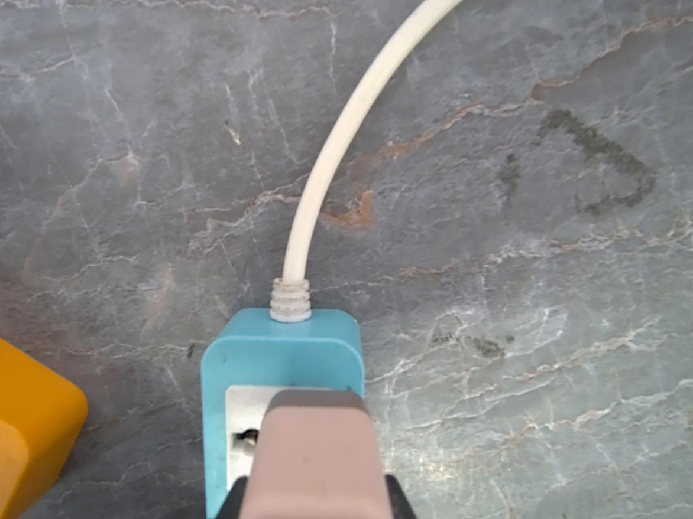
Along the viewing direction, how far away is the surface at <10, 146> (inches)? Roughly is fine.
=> It's roughly 5 inches from the lens.
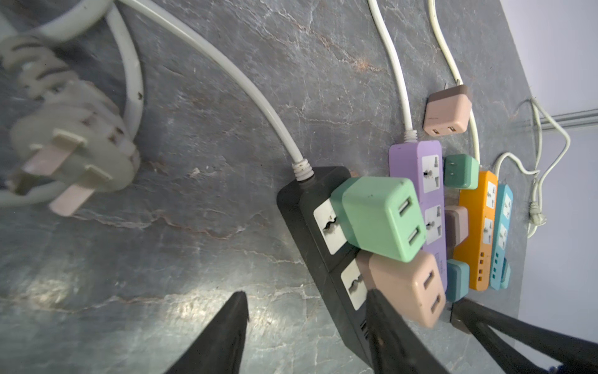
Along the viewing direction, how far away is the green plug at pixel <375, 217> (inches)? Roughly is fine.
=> It's roughly 4 inches from the lens.
